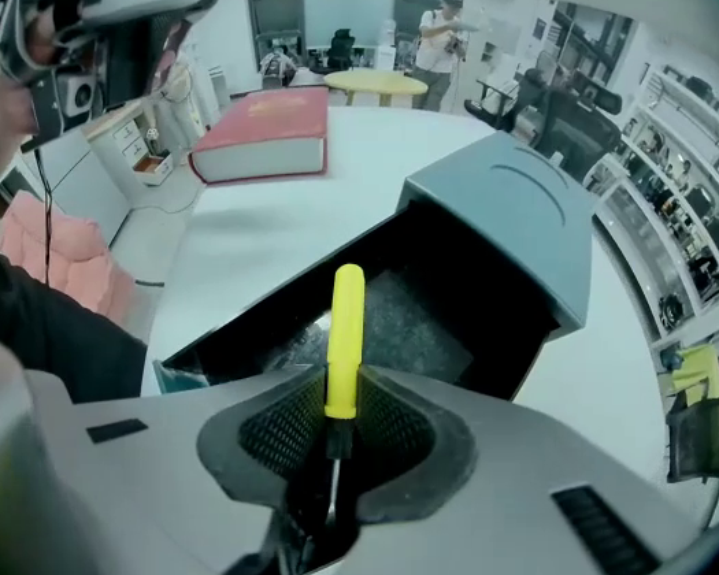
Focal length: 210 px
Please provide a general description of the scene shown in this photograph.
The photograph presents a wide-angle view of an indoor workspace, with a gripper holding a tool with a yellow handle in the foreground. Beneath and beyond the gripper, a white table supports an open blue-grey container with a dark interior and a thick red book. The background contains office chairs, shelving, a small yellow table and a person standing.
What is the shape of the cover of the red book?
The cover of the red book is rectangular.
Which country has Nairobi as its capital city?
Kenya
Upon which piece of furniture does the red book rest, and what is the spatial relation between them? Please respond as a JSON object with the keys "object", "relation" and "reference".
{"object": "red book", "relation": "on", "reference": "white table"}
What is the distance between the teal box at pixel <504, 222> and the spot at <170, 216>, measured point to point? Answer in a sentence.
The teal box at pixel <504, 222> and the spot at <170, 216> sit about 213.5 cm from each other.
